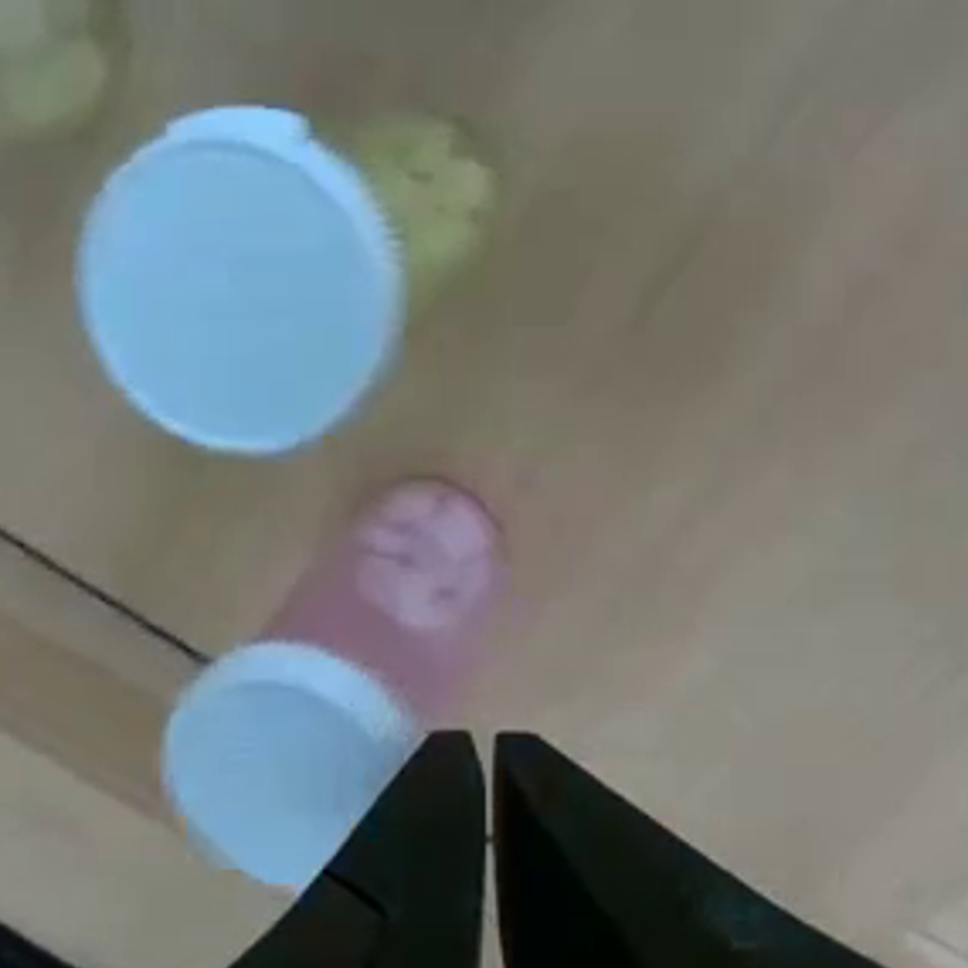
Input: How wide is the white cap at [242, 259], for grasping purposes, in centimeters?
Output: It's about 2.6 centimeters across.
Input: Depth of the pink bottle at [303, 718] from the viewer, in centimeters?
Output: Approximately 10.5 centimeters.
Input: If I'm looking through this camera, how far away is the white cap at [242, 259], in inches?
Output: 3.5 inches or so.
